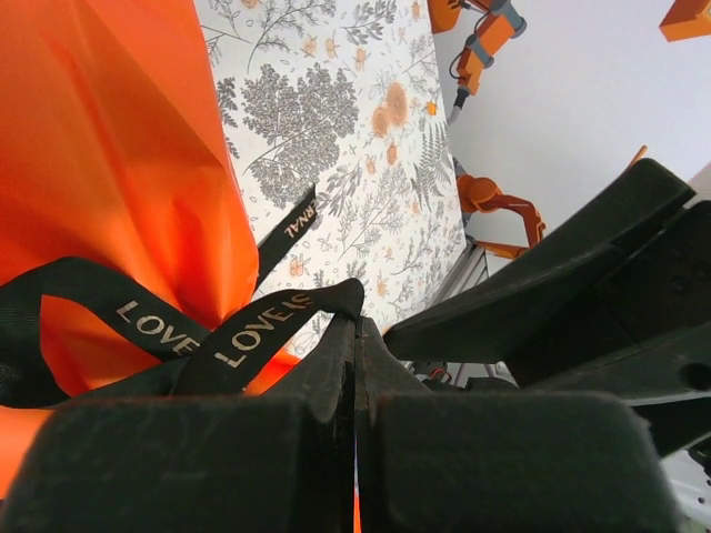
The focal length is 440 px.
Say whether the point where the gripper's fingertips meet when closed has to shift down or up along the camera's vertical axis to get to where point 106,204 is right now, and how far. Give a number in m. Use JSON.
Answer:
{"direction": "up", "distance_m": 0.042}

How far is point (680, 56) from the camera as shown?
1.572 feet

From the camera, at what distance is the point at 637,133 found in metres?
0.538

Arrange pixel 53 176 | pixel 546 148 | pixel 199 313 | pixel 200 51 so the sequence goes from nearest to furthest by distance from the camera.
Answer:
pixel 53 176 → pixel 200 51 → pixel 199 313 → pixel 546 148

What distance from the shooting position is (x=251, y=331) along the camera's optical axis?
0.161 m

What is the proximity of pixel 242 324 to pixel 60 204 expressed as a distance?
0.078 metres

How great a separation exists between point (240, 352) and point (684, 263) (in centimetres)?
15.9

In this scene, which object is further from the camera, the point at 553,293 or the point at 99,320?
the point at 99,320

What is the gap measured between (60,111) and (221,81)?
168mm

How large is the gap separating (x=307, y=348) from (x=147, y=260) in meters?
0.224

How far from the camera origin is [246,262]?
225 mm

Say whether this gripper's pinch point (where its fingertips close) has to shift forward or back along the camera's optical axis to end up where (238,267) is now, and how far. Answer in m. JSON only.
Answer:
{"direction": "forward", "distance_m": 0.071}

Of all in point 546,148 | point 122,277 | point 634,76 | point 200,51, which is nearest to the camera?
point 122,277

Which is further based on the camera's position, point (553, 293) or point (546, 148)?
point (546, 148)

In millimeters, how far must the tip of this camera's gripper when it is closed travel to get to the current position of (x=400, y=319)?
379

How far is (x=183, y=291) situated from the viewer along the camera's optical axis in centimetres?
21.5

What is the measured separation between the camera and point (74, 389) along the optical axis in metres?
0.184

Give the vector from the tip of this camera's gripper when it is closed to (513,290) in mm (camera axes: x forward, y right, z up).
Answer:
(1, 55, 11)

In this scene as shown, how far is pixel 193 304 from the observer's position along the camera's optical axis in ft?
0.714

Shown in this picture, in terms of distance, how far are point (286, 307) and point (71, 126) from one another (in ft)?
0.315

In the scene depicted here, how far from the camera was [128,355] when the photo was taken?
0.193 m

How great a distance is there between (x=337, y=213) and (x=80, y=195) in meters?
0.267

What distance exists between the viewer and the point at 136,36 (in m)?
0.155

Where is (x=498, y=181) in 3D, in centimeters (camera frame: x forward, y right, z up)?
(66.9, 22.7, 13.2)

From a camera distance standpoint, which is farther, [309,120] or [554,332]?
[309,120]

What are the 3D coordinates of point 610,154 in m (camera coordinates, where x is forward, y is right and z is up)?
(0.567, 0.341, 0.148)

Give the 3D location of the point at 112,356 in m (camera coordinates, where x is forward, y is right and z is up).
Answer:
(0.191, -0.105, -0.040)
